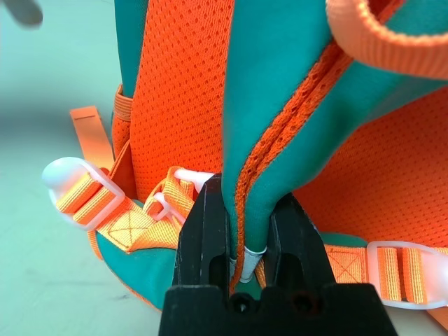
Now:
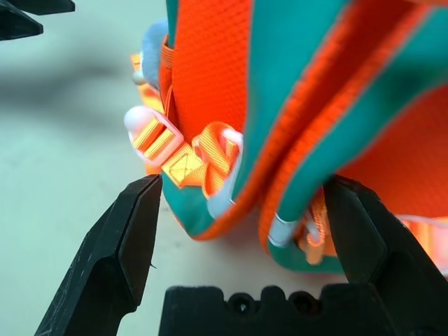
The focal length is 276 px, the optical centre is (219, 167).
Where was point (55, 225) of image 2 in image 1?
out of view
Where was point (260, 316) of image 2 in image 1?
on the gripper
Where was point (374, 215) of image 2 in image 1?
on the gripper
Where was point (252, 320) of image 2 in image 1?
on the gripper
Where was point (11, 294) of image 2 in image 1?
out of view
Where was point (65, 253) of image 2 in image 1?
out of view
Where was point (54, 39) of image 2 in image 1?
out of view
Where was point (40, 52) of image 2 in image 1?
out of view
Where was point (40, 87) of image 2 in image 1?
out of view
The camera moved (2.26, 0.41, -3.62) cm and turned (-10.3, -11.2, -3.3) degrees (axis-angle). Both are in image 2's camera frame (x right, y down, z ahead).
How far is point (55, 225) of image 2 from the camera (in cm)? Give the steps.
Match in image 1: out of view, so can't triangulate
Estimated depth ≈ 22.9 cm
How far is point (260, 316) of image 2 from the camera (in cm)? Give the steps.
Match in image 1: it moves with the camera, so can't triangulate
Estimated depth ≈ 5.7 cm
